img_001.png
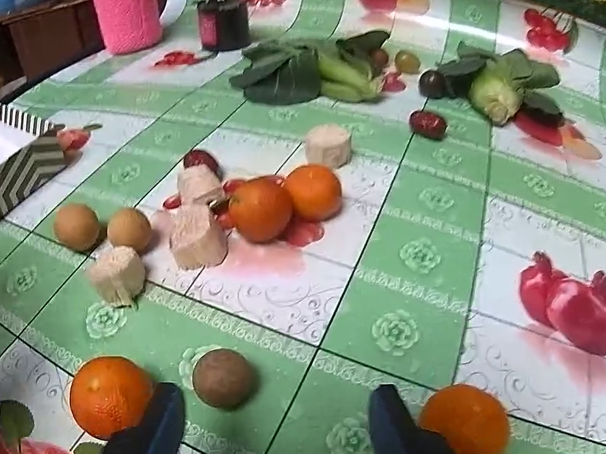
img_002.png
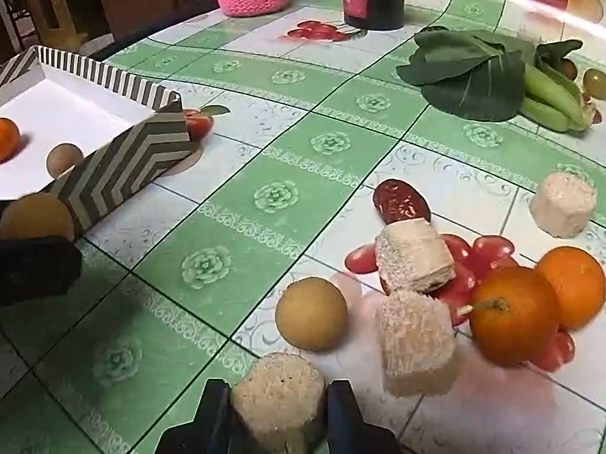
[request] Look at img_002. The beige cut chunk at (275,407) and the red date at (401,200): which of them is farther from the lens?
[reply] red date
